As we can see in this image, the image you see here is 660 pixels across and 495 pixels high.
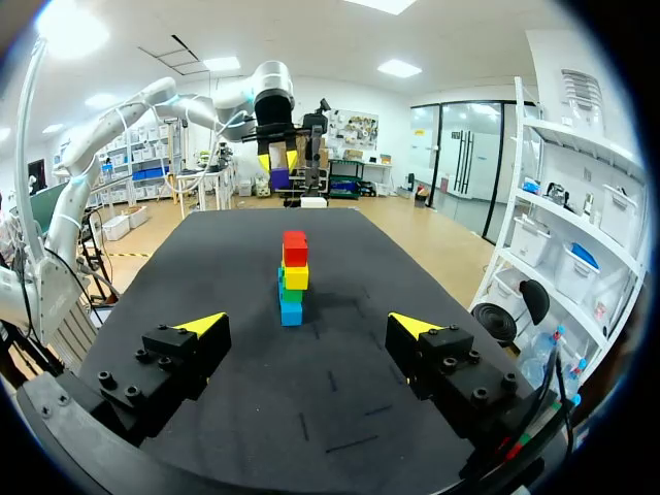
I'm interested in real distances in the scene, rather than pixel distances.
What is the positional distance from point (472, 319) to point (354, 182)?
418.9cm

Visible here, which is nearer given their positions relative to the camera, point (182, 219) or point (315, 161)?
point (315, 161)

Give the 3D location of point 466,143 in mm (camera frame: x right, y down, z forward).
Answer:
(2754, -1745, 2977)

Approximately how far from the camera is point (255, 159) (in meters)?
3.981

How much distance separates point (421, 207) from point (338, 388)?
445.9 cm

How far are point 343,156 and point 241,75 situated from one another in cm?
287.8

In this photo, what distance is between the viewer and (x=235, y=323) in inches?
11.99

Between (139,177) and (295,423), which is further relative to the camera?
(139,177)

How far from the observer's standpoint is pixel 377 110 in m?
4.174

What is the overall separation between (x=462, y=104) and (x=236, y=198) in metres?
4.706

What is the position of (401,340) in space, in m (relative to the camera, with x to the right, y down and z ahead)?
(0.038, 0.045, 0.084)

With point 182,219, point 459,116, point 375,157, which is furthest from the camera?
point 375,157

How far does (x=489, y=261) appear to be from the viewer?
213.0 centimetres

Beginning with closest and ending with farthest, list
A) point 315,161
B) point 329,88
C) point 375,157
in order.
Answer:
point 315,161 < point 329,88 < point 375,157

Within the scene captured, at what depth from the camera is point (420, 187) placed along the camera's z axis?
4314mm

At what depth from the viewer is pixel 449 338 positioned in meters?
0.061

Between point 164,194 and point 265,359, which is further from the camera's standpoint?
point 164,194

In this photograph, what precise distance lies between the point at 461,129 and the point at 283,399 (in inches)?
179.05

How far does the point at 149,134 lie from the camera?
10.083ft

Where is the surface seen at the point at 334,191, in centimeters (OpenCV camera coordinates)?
(38.1, -95.4, 422.5)

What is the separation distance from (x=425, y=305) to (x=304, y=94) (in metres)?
4.660

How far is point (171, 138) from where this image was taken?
10.462 feet

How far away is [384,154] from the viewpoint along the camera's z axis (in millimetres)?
4603
